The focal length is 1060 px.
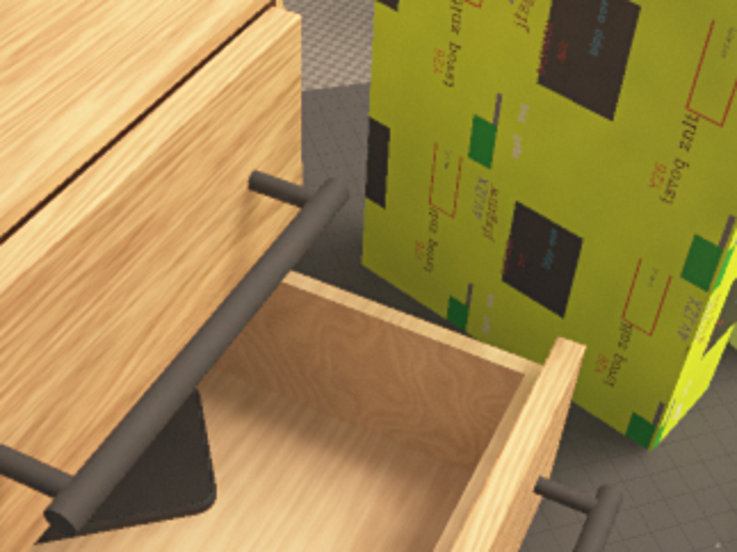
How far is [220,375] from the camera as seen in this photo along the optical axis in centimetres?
54.2

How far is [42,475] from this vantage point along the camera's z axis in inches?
11.79

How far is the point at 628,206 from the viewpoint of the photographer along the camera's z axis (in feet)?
1.495

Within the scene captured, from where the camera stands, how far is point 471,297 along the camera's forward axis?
0.562 meters

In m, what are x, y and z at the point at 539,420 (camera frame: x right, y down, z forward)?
(0.066, 0.055, 0.400)

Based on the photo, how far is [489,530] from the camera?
1.195 ft

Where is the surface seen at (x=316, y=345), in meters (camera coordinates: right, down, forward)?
(-0.024, 0.033, 0.495)

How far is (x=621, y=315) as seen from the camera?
491 millimetres

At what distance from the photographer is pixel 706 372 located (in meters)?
0.532

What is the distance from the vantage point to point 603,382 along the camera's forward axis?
523mm

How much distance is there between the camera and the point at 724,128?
15.89 inches
